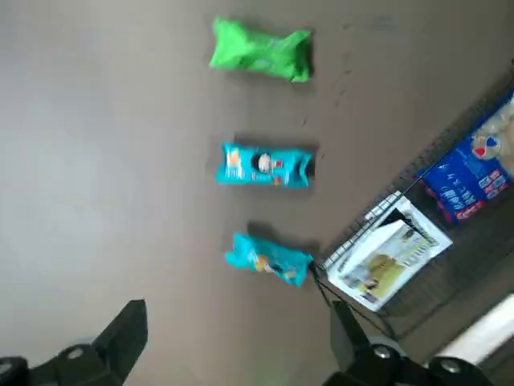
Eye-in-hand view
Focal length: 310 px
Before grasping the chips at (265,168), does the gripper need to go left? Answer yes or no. No.
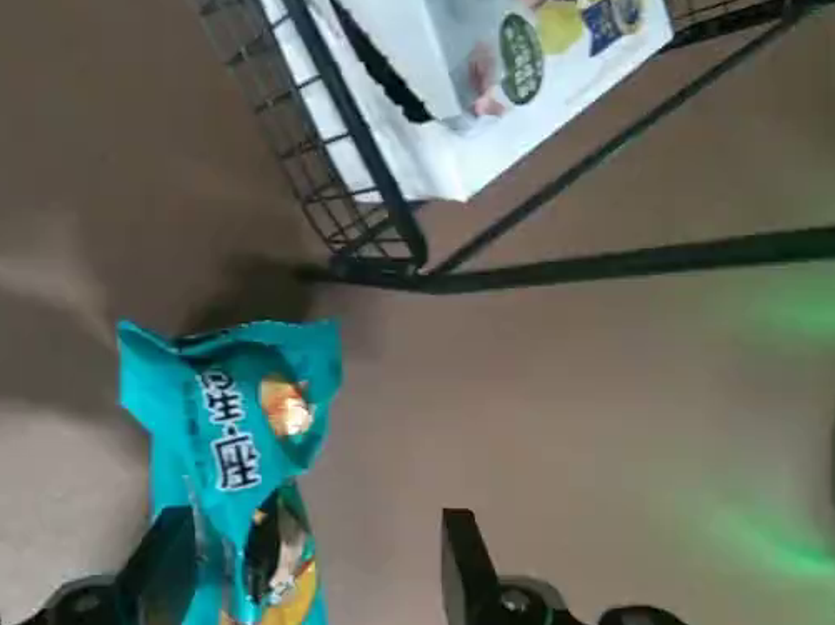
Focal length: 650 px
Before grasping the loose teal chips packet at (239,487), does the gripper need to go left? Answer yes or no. Yes.
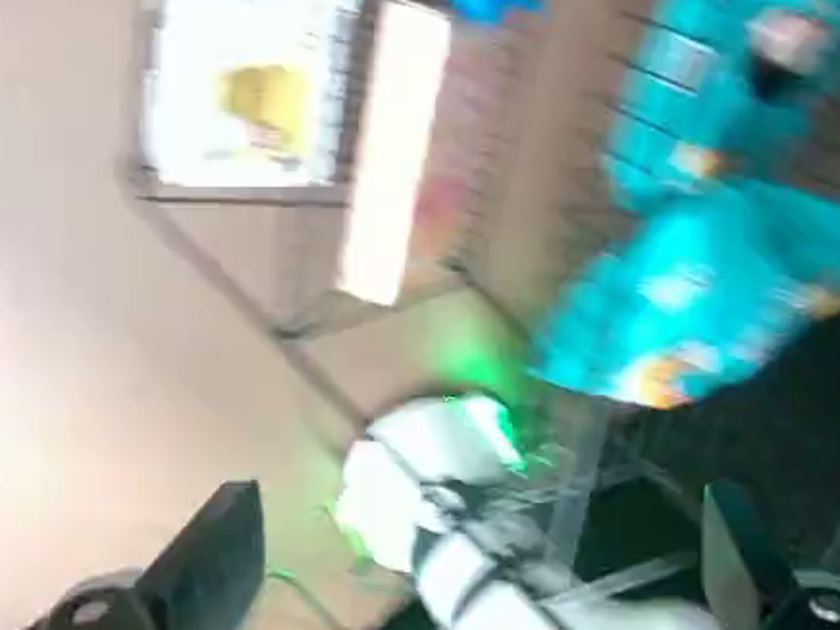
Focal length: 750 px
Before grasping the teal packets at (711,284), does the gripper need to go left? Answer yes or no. No.
